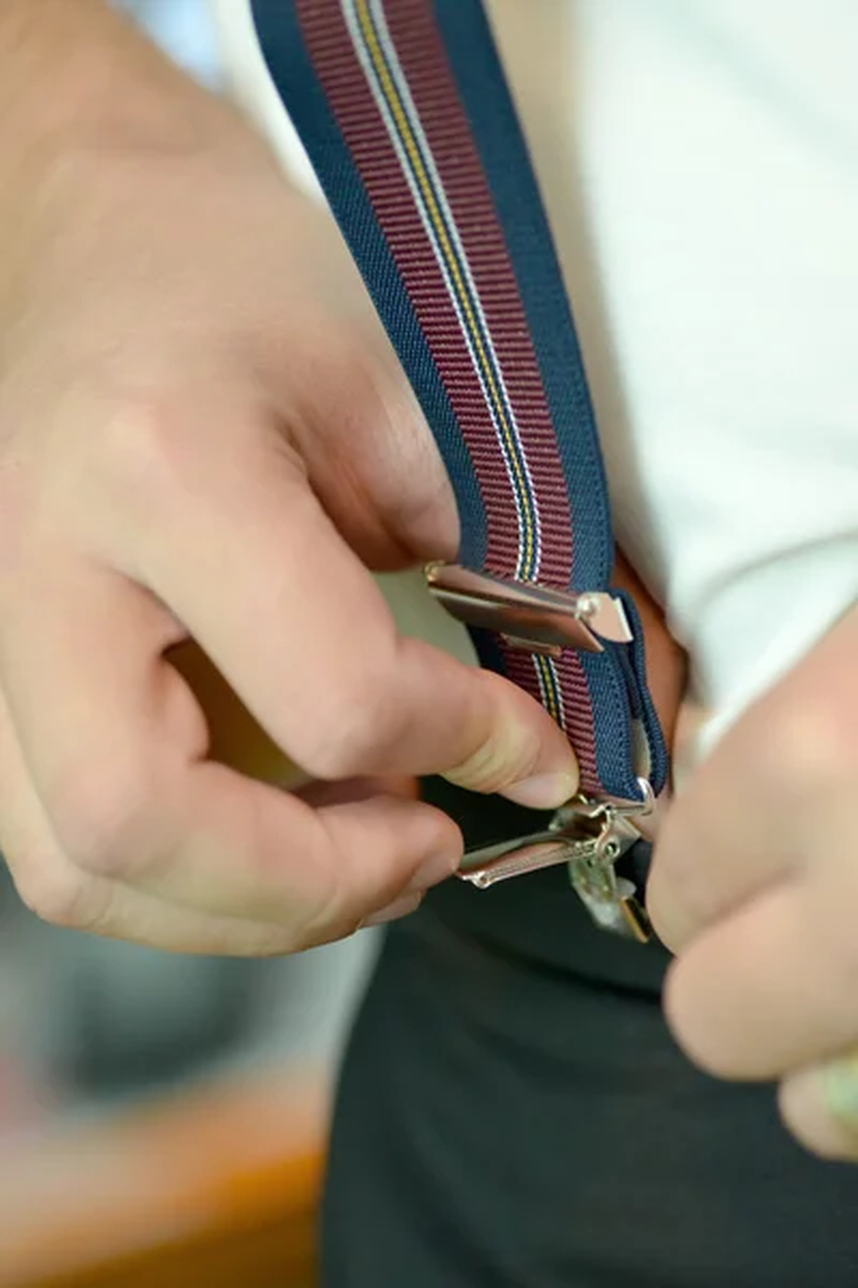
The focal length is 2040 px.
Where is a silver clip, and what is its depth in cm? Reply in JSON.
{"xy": [530, 610], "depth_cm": 36.2}
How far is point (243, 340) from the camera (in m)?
0.368
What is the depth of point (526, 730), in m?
0.362
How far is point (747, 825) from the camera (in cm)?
31.3
